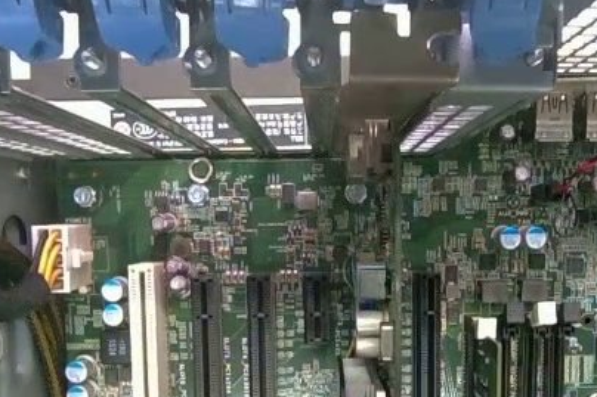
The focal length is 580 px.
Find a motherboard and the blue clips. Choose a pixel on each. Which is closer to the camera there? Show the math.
Motherboard: pixel (578, 254), depth ≈ 21.9 cm
Blue clips: pixel (136, 11), depth ≈ 9.1 cm
Compare the depths: 9.1 < 21.9
Closer: blue clips
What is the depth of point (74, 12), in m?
0.100
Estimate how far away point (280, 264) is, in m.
0.218
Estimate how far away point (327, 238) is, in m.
0.217
